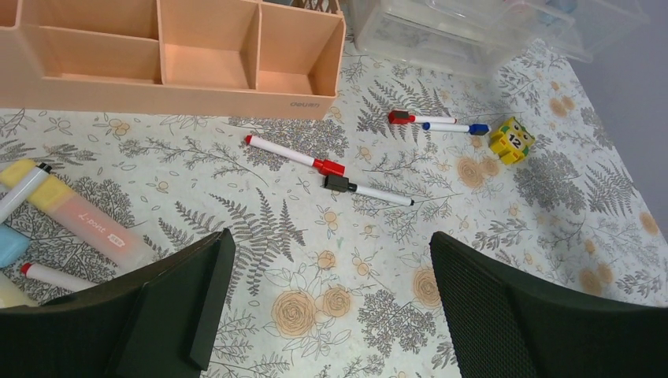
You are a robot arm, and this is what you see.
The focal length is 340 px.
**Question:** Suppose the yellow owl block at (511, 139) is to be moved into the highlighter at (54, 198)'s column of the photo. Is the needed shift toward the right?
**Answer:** no

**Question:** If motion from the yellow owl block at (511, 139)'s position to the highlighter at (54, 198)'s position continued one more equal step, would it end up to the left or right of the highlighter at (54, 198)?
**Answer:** left

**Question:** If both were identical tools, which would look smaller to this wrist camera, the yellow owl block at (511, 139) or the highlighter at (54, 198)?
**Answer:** the yellow owl block

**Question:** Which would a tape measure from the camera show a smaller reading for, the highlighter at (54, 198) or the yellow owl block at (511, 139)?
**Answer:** the highlighter

